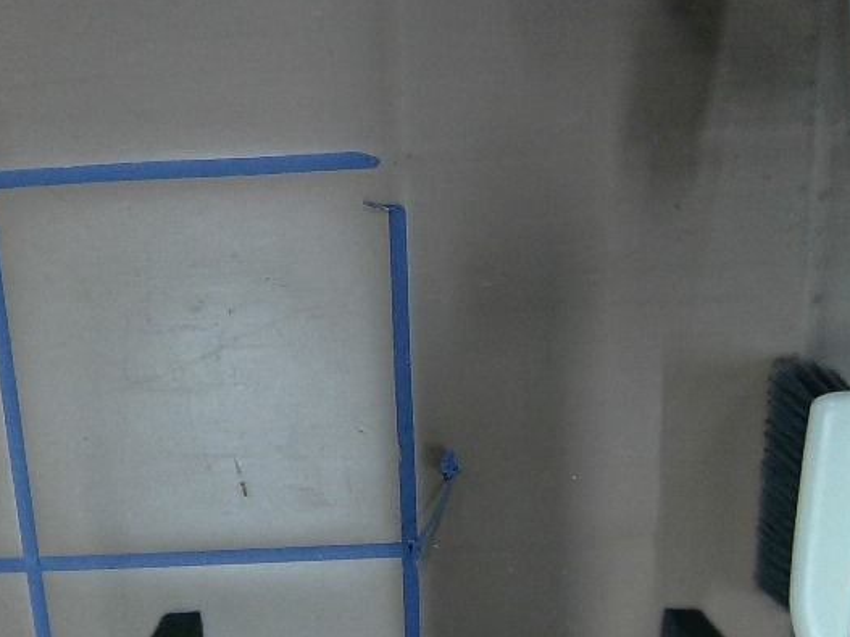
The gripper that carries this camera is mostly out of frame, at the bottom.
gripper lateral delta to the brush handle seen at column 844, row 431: 23.2 cm to the right
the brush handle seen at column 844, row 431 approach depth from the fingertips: 23.9 cm
